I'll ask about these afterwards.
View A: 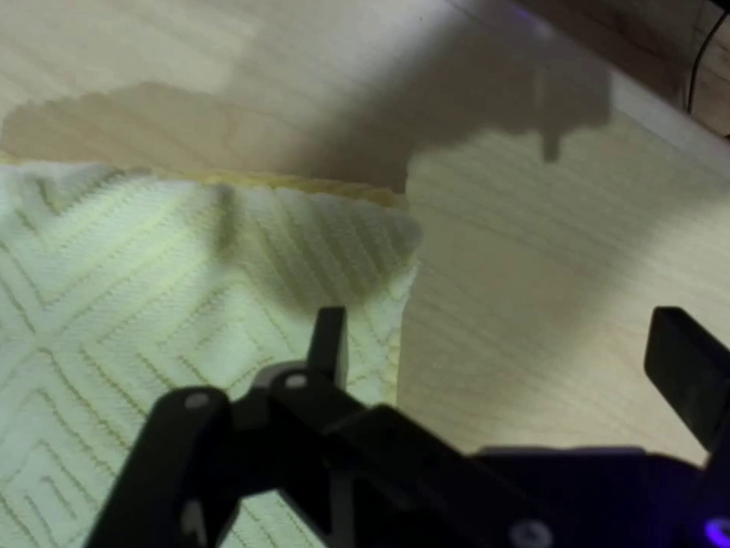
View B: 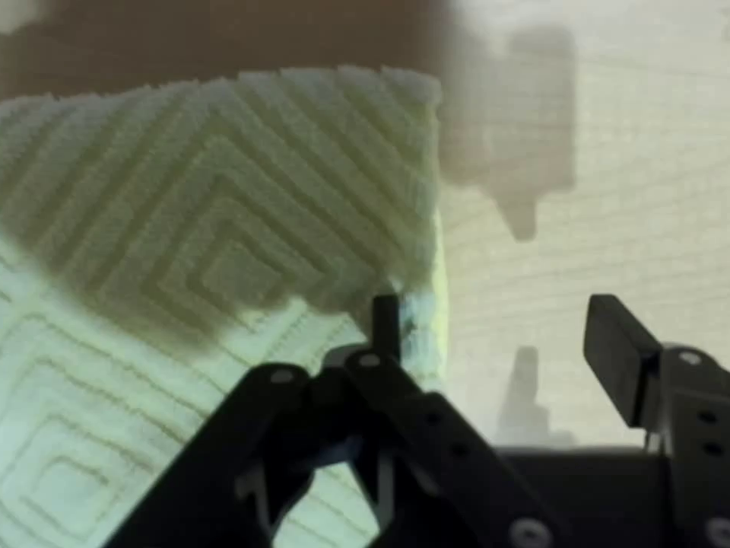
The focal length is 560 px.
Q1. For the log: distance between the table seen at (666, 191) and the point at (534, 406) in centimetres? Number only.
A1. 9.8

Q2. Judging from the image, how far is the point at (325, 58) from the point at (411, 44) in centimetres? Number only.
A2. 3.1

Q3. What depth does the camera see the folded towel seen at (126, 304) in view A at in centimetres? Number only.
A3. 18.0

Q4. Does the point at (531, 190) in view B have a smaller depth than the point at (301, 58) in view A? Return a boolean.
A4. true

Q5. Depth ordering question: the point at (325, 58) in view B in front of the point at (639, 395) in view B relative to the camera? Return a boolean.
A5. false

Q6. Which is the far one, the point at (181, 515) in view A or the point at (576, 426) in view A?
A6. point at (576, 426) in view A

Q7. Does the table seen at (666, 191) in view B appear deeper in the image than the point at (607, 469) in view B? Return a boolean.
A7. true

